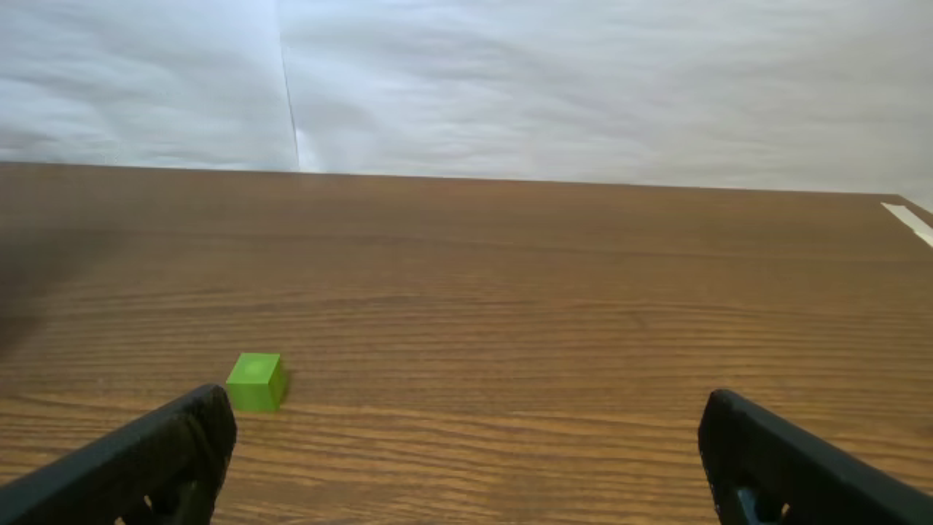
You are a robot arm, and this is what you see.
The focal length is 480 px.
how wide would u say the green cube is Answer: 1.4 inches.
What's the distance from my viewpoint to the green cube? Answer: 11.6 inches.
